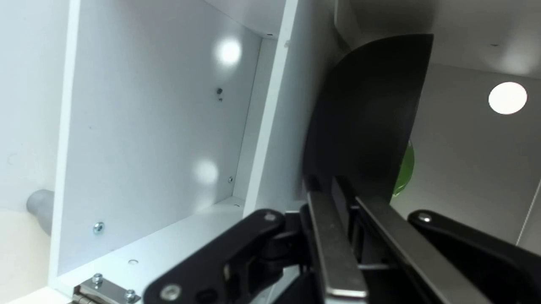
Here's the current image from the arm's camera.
The depth of pixel x=34, y=230 is 10.9 inches.
From the lens, pixel x=95, y=287 is about 8.9 inches away.
As the crow flies, the bowl at x=367, y=105 to pixel x=329, y=123 is 1.1 inches.
Measured from the camera, pixel x=258, y=282 sits behind pixel x=335, y=273 by 1.3 inches.
Out of pixel x=125, y=233 and the bowl at x=367, y=105, the one further from the camera is pixel x=125, y=233.
The distance between the lens and pixel x=329, y=123 is 8.4 inches.
Measured from the camera, pixel x=274, y=184 is 7.4 inches away.
The 3D distance between pixel x=335, y=273 and pixel x=95, y=287 comes to 8.5 inches.
